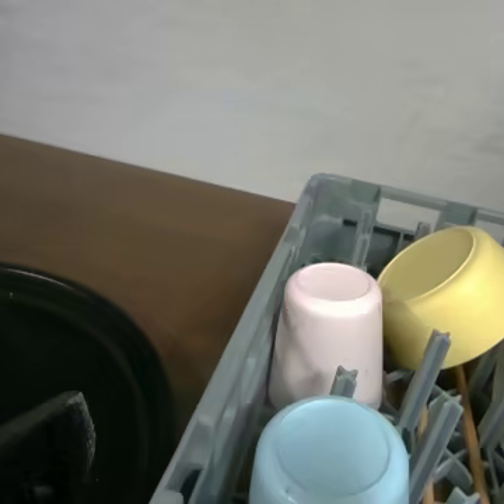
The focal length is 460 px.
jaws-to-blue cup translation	Right by 0.7 centimetres, then down by 6.6 centimetres, then forward by 4.8 centimetres.
